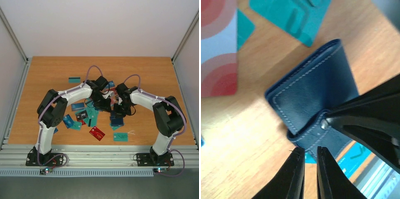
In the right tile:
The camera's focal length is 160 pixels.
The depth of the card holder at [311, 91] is 12 cm.
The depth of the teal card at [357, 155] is 23 cm.
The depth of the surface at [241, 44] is 10 cm.
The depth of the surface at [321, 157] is 8 cm.
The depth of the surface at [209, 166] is 12 cm.
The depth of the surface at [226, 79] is 10 cm.
